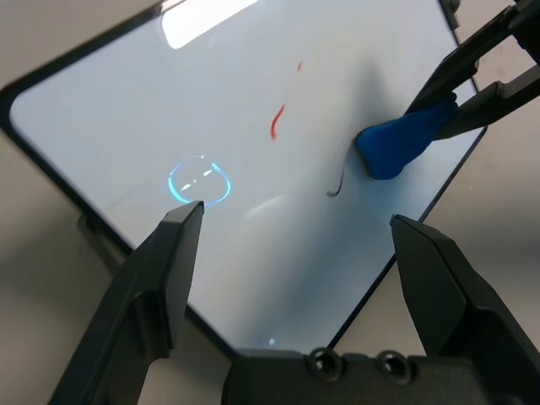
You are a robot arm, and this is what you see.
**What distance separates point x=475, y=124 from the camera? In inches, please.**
8.2 inches

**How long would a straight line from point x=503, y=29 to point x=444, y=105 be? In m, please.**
0.059 meters

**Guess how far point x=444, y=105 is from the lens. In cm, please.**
22.5 centimeters

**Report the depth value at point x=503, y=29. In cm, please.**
17.0 centimeters

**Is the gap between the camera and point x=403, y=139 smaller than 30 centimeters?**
yes

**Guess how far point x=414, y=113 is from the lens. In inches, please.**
9.0 inches

